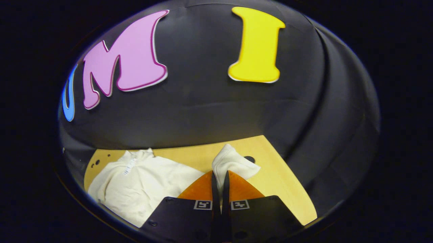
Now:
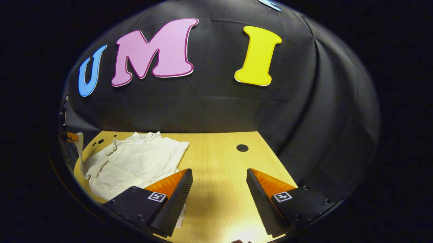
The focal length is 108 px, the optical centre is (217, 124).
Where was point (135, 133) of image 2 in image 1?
[126, 151]
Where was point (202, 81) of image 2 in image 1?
[184, 86]
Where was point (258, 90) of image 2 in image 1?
[263, 88]
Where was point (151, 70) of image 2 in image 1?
[116, 83]
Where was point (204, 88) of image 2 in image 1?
[188, 94]
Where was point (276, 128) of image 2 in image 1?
[285, 129]
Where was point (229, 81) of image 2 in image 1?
[222, 81]
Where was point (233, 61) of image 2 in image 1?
[224, 53]
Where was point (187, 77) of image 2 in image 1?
[162, 85]
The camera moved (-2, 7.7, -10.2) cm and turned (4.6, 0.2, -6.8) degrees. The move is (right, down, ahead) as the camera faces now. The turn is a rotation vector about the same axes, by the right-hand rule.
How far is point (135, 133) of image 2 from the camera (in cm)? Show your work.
In image 1: (126, 151)
Lens distortion: too large to triangulate
Depth by eye ≈ 49.7 cm
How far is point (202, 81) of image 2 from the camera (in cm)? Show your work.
In image 1: (184, 86)
Lens distortion: too large to triangulate
Depth by eye ≈ 36.2 cm
